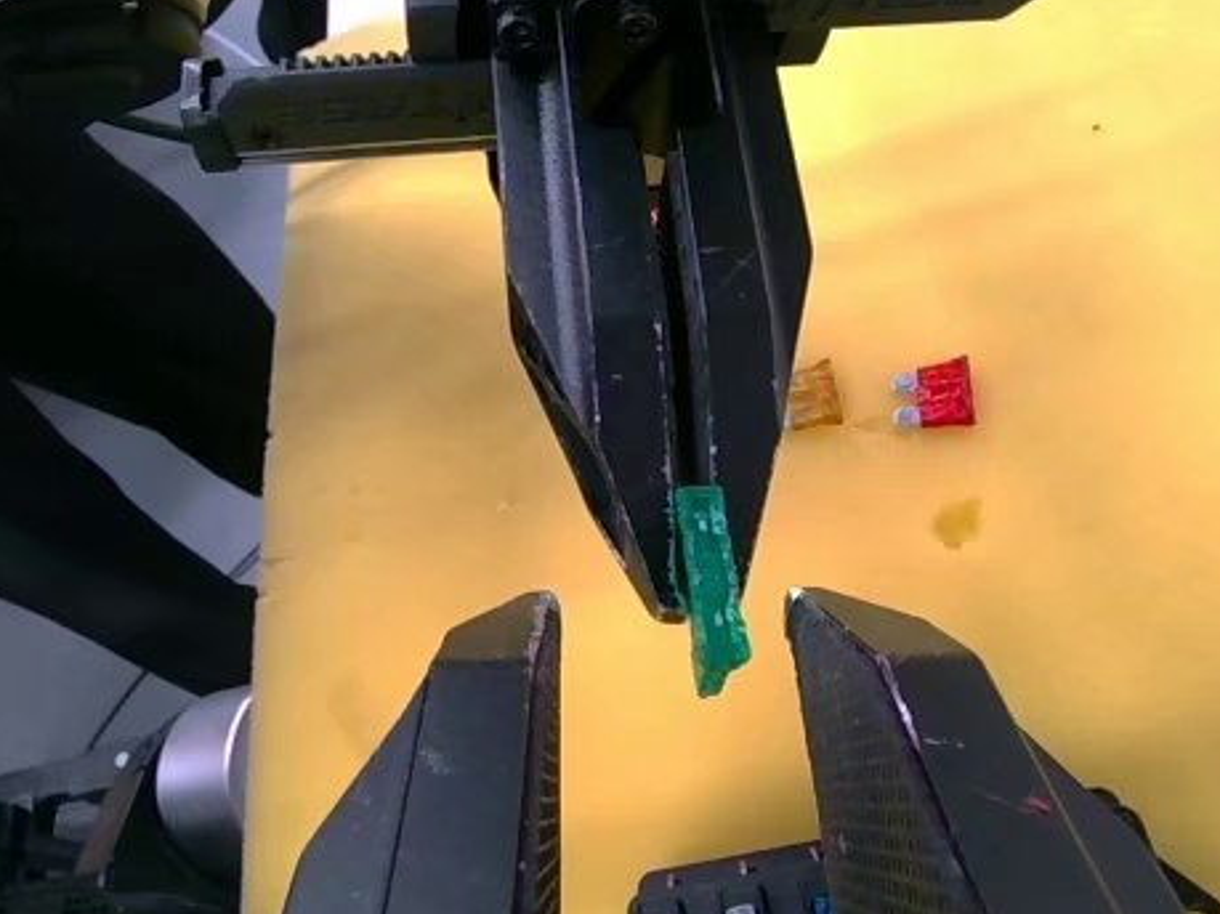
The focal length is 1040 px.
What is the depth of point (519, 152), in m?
0.122
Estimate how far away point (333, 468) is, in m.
0.306
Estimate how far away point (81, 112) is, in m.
0.256
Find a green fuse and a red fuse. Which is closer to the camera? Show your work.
Green fuse: at (703, 527), depth ≈ 10.7 cm
Red fuse: at (939, 383), depth ≈ 24.0 cm
Comparison: 10.7 < 24.0
Closer: green fuse
